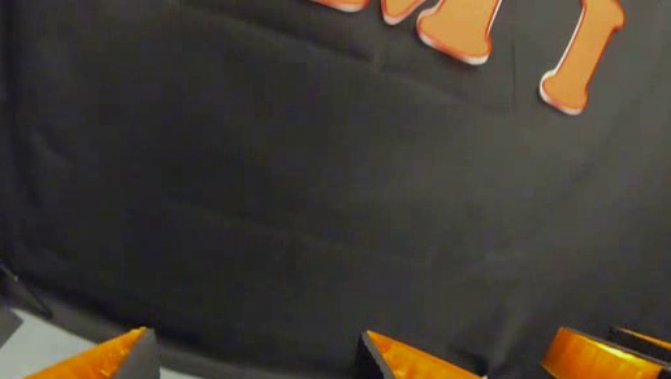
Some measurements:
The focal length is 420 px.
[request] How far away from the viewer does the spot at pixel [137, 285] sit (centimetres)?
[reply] Close to 81.8 centimetres.
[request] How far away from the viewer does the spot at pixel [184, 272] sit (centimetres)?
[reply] Close to 80.7 centimetres.
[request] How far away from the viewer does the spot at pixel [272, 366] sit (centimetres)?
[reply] Close to 101.8 centimetres.
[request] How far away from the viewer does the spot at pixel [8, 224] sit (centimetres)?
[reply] Close to 71.2 centimetres.
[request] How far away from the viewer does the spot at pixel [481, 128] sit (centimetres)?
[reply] Close to 70.9 centimetres.
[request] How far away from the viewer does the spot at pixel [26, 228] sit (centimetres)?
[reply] Close to 72.0 centimetres.
